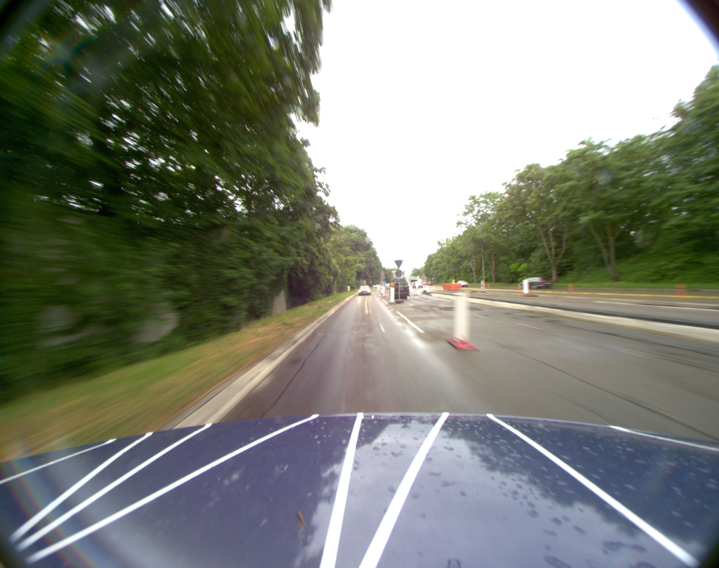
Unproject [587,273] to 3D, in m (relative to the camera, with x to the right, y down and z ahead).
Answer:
(26.39, -1.52, 29.35)

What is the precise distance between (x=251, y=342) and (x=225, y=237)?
4.20 metres

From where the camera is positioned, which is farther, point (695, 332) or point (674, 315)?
point (674, 315)

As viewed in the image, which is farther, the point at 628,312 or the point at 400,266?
the point at 400,266

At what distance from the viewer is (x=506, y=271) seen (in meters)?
44.6

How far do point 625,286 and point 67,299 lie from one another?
35.3 m

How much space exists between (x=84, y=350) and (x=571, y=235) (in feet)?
144

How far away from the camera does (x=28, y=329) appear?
5129 mm

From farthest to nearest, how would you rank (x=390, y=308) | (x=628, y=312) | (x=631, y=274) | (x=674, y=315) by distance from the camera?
(x=631, y=274) → (x=390, y=308) → (x=628, y=312) → (x=674, y=315)

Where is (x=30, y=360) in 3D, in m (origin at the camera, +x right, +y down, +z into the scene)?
(-6.85, 1.53, 5.23)

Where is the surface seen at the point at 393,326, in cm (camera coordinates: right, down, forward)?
(130, 156, 1011)

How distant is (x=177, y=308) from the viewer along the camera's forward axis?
8.50m

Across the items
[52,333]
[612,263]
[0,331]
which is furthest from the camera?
[612,263]

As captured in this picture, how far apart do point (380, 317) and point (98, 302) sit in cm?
1002

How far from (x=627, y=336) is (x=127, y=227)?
49.3 ft

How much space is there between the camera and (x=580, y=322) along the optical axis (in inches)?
371

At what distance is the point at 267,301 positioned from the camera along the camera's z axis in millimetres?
15573

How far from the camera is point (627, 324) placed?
849 cm

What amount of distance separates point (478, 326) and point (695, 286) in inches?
864

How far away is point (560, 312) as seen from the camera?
11840 mm

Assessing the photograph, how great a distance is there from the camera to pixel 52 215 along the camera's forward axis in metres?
6.22

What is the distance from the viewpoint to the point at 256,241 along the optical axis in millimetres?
9797

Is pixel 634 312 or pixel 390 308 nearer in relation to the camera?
pixel 634 312
